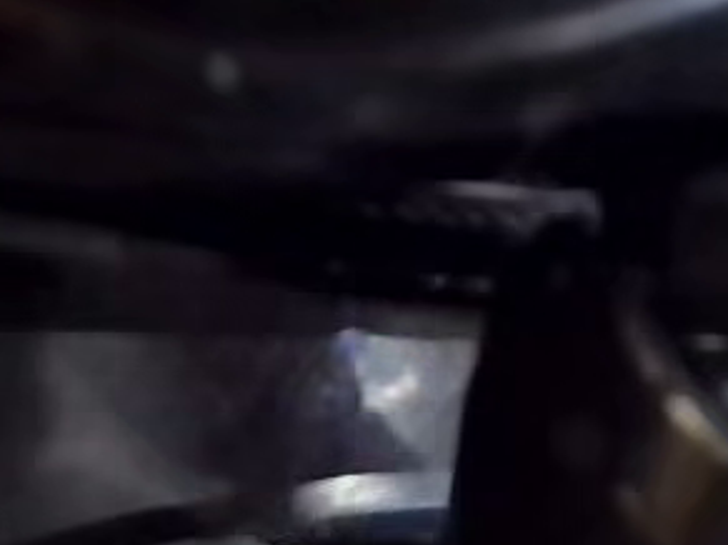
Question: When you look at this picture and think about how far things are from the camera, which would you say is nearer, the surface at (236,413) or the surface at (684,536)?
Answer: The surface at (684,536)

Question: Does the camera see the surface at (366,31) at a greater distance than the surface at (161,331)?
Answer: No

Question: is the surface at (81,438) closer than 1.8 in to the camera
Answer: No

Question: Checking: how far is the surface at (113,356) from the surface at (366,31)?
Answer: 1.5 in

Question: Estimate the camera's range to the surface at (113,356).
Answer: 2.7 in

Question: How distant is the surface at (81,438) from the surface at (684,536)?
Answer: 2.1 in

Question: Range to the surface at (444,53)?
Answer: 2.0 in

